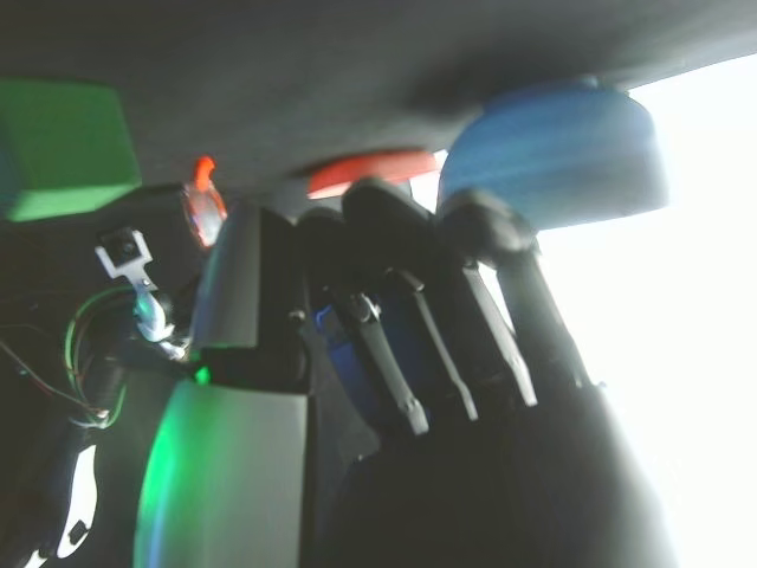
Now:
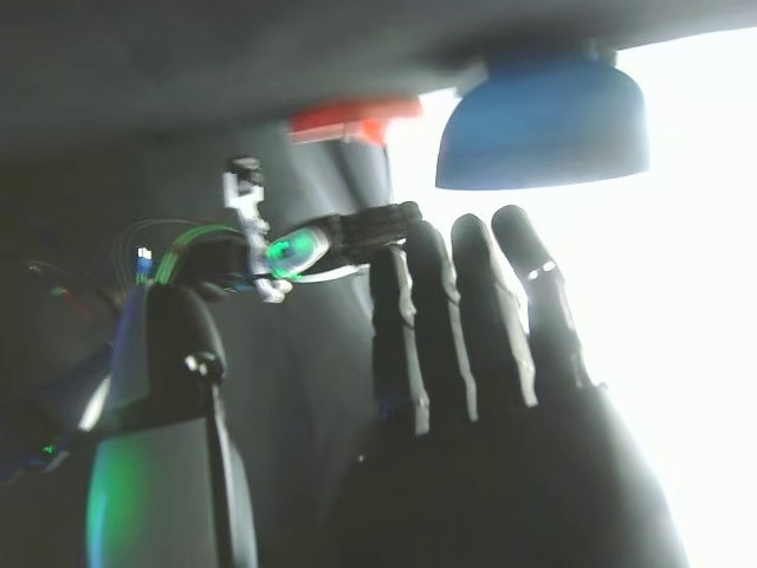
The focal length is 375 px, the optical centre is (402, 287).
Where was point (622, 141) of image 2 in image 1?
[635, 163]
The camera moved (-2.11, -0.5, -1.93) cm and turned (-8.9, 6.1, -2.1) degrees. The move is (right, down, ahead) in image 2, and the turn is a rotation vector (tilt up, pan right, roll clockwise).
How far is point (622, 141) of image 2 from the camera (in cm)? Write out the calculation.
Same point in image 1: (635, 163)
Lens distortion: small
Corrected for the turn = (635, 163) rotated by (8.9, -6.1, 2.1) degrees = (601, 112)
Shift in y = 112 - 141 = -29 px
Pixels from centre = 112 - 287 = -175 px
Depth = (focal length · move down - pixels from centre · move ahead) / shift = (375 · (-0.5) - (-175) · (-1.93)) / (-29) = (-187.5 - 337.75) / (-29) = -525.25 / (-29) = 18.1 cm
